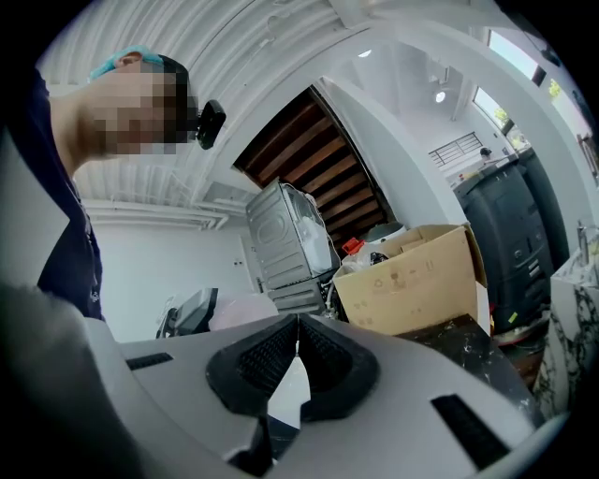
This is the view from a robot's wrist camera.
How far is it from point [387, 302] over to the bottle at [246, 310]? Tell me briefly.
Best guess: 49.5 cm.
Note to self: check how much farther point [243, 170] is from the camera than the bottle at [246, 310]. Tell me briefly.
That's about 152.6 cm.
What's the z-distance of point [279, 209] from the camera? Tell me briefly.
Maybe 106.5 cm.
